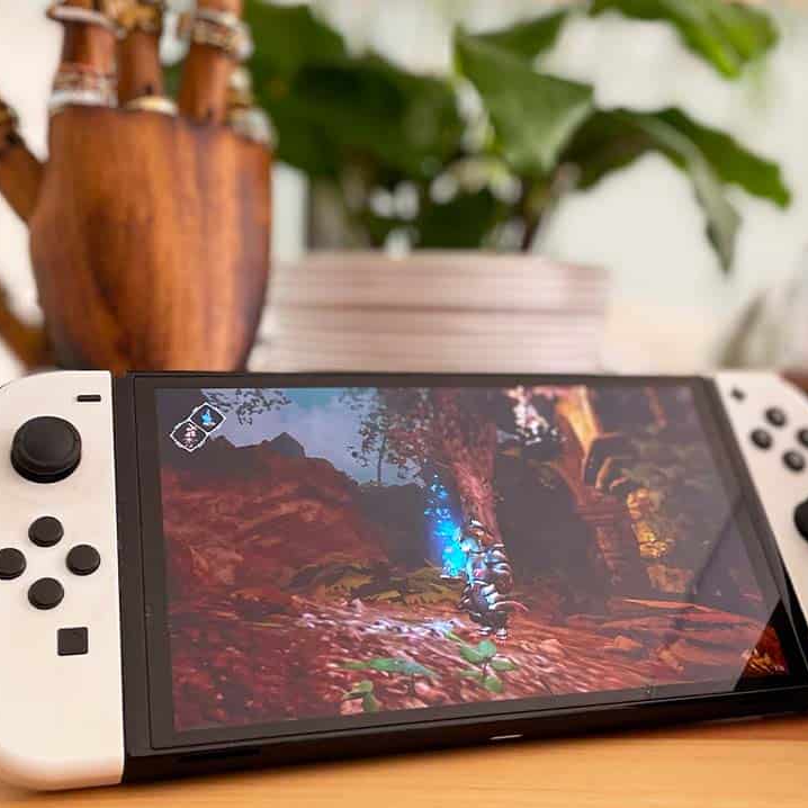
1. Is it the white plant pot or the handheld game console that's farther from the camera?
The white plant pot
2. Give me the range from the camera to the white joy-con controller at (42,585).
Approximately 34.0 cm
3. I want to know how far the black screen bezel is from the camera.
Approximately 34.9 cm
